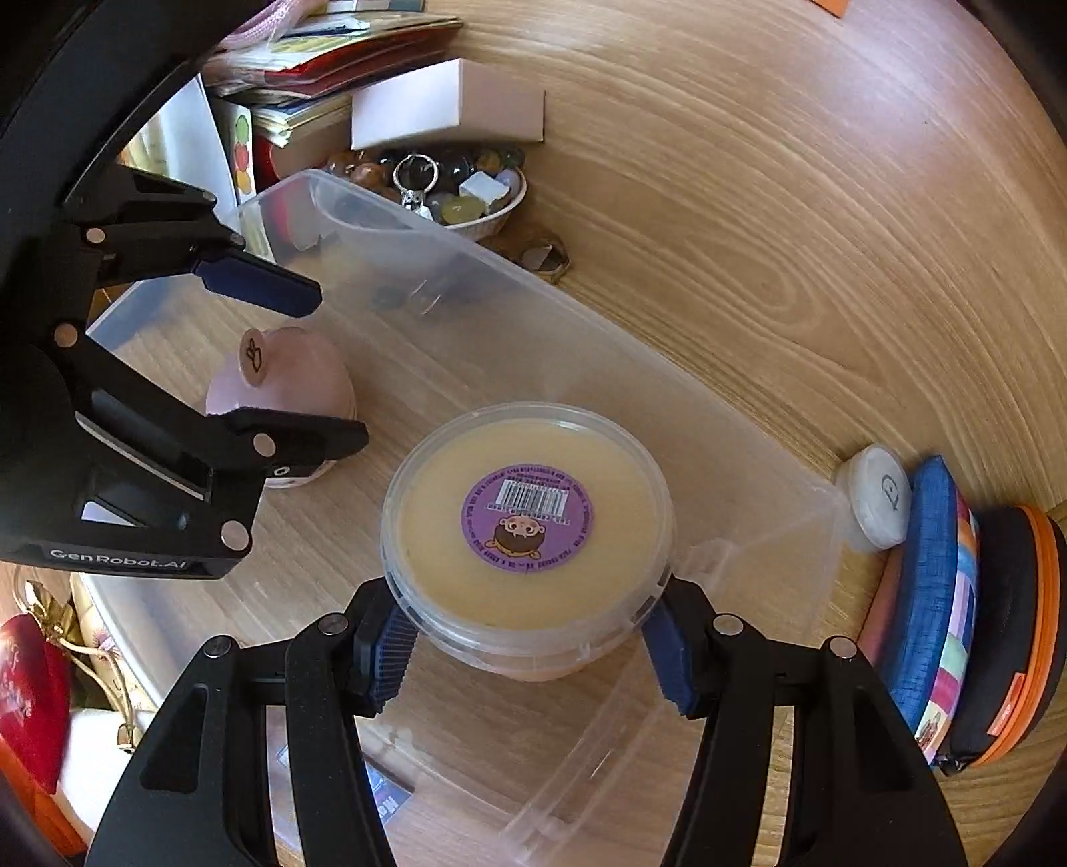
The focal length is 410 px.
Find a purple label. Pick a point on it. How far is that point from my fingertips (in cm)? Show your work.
Where the fingertips would meet: at (530, 557), depth ~ 12.9 cm
Purple label: at (527, 516), depth ~ 9.0 cm
Ahead = object depth - fingertip depth = 9.0 - 12.9 = -3.9 cm
Right of the fingertips ~ -0.1 cm
Down from the fingertips ~ -2.1 cm
Distance = sqrt(ahead**2 + right**2 + down**2) = sqrt((-3.9)**2 + (-0.1)**2 + (-2.1)**2) = 4.4 cm
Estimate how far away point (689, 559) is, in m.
0.162
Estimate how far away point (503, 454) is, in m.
0.102
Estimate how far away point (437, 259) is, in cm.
13.3
